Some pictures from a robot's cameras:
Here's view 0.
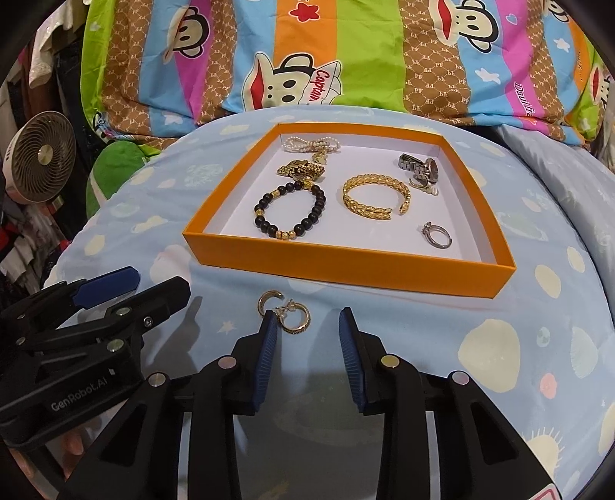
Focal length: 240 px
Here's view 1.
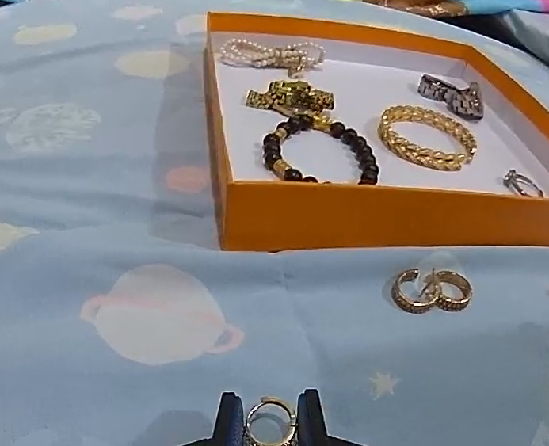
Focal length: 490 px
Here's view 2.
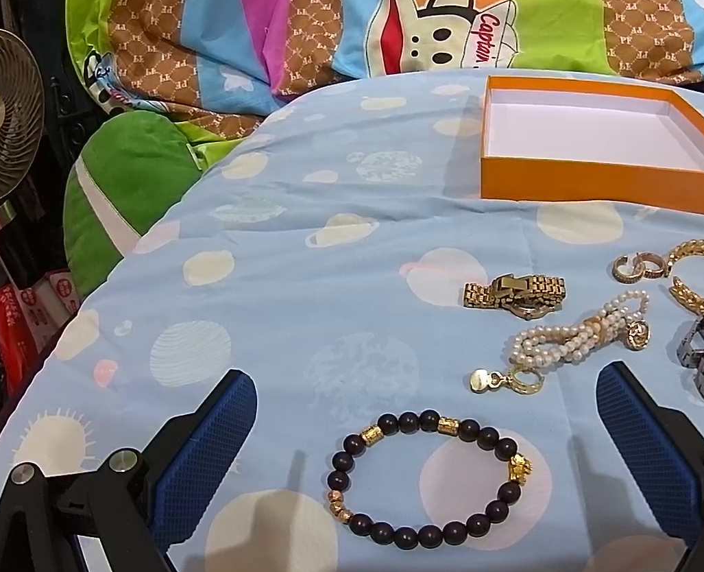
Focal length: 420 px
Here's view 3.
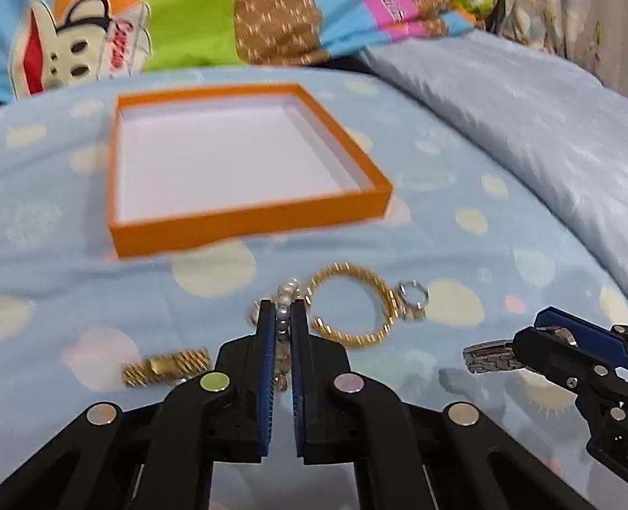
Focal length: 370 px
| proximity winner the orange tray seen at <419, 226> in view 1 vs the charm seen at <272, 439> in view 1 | the charm |
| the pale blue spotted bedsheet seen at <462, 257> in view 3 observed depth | 27.9 cm |
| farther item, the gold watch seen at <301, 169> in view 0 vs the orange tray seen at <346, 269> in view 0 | the gold watch |
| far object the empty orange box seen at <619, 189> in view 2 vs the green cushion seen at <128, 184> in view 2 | the green cushion |
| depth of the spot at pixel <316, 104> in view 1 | 26.1 cm |
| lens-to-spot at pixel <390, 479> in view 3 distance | 5.1 cm |
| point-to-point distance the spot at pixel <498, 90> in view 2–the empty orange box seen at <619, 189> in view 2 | 21.1 cm |
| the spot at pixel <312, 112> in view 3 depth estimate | 37.2 cm |
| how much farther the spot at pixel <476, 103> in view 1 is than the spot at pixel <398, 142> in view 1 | 4.7 cm |
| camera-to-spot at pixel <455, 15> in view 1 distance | 52.0 cm |
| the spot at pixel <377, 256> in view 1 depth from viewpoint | 18.3 cm |
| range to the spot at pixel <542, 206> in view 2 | 23.6 cm |
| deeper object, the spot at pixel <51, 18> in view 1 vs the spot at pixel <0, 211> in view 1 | the spot at pixel <51, 18> in view 1 |
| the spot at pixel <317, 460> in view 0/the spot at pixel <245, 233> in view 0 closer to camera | the spot at pixel <317, 460> in view 0 |
